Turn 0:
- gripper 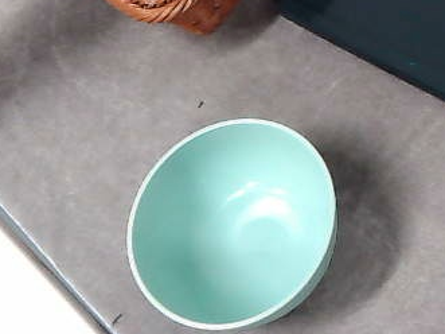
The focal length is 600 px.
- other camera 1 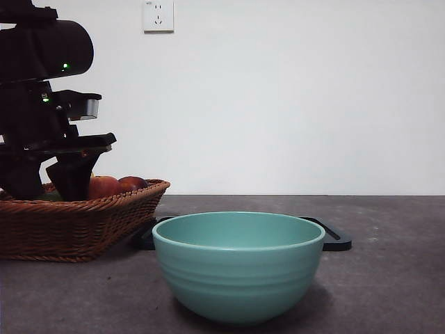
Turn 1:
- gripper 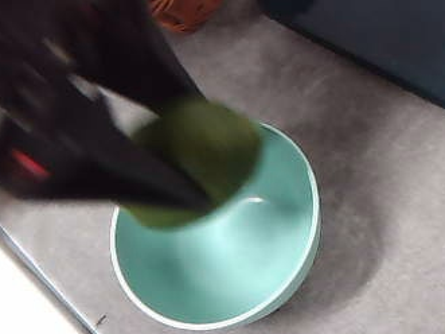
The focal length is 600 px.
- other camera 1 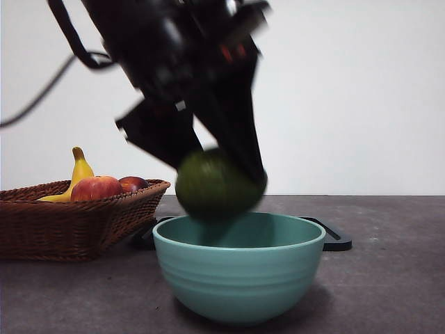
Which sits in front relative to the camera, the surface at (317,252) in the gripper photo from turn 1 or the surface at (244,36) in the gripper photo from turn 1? the surface at (317,252) in the gripper photo from turn 1
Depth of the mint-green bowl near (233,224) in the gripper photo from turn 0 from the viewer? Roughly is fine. 38 centimeters
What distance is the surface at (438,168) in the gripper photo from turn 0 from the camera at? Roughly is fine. 35 centimeters
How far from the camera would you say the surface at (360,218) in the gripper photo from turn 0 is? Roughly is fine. 35 centimeters
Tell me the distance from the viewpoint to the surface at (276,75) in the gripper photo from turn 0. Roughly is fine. 42 centimeters
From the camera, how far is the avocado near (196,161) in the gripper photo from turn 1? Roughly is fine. 25 centimeters
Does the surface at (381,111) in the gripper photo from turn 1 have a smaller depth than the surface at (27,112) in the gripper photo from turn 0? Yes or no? yes
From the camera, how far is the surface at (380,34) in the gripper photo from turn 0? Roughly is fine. 40 centimeters
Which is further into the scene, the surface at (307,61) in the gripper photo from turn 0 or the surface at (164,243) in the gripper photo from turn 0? the surface at (307,61) in the gripper photo from turn 0
